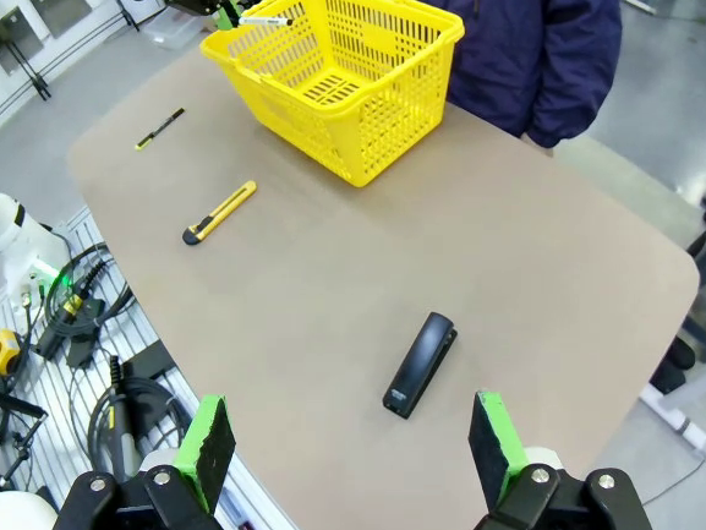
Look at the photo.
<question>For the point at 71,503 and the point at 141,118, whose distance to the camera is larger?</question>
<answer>The point at 141,118.</answer>
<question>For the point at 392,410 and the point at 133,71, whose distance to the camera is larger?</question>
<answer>The point at 133,71.</answer>
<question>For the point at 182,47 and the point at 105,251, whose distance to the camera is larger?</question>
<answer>The point at 182,47.</answer>
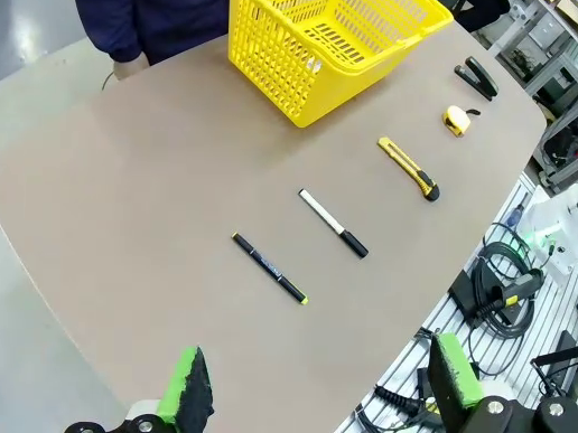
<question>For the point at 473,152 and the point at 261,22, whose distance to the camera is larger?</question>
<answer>The point at 473,152.</answer>
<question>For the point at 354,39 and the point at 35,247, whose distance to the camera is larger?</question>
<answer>The point at 354,39.</answer>
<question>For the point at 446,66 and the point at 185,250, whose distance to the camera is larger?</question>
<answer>The point at 446,66.</answer>
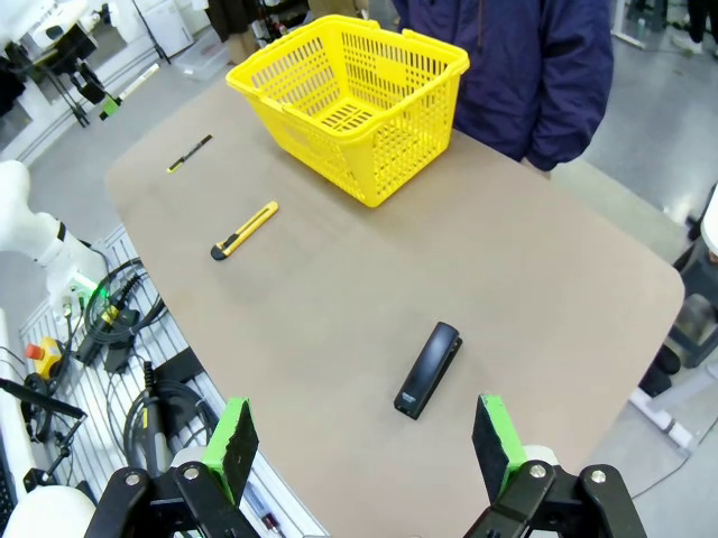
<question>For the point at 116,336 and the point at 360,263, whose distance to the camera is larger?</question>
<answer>The point at 116,336.</answer>
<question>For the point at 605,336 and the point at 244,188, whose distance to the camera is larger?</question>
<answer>The point at 244,188.</answer>
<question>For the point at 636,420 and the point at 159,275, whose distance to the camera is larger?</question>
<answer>The point at 636,420.</answer>
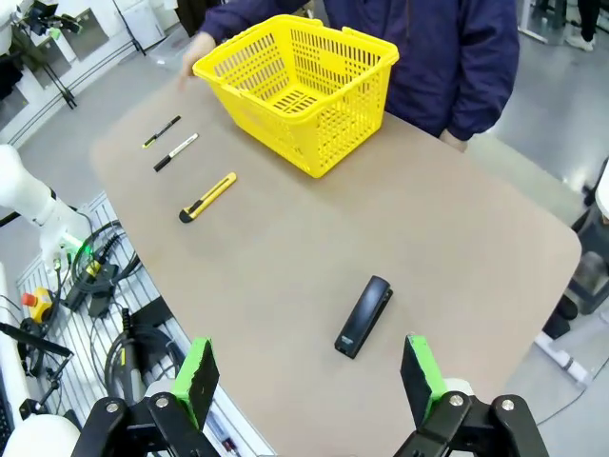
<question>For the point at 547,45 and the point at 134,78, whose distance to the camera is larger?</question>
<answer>The point at 134,78.</answer>
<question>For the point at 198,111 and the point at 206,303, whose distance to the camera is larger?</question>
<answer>The point at 198,111.</answer>
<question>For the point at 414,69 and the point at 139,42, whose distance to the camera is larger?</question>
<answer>The point at 139,42.</answer>
